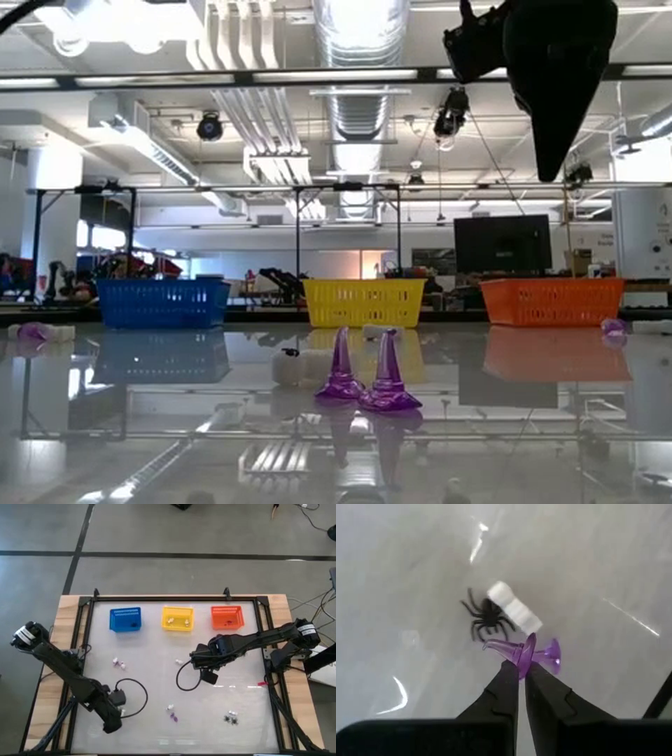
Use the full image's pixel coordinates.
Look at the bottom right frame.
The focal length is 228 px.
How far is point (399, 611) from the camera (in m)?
0.120
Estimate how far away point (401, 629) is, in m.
0.123
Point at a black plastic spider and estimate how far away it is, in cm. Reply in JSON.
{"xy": [484, 618], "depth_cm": 13.2}
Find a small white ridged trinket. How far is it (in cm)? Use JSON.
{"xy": [513, 607], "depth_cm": 12.5}
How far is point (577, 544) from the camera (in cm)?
13.7
